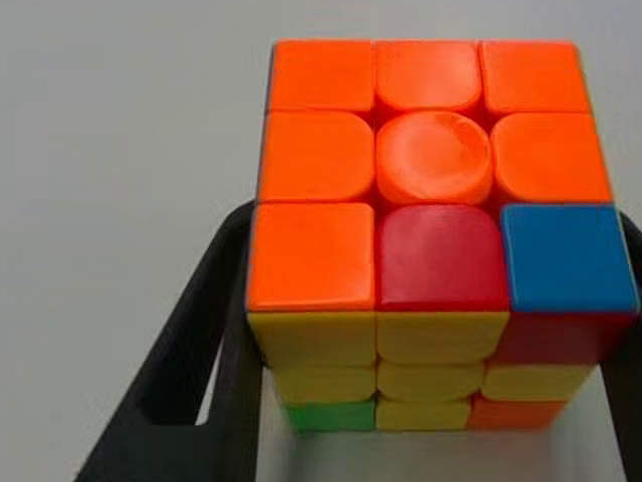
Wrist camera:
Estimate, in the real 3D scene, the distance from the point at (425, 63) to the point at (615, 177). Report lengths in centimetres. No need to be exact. 8
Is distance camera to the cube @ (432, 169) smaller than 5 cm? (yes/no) no
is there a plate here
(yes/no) no
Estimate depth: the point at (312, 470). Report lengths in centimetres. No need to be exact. 14
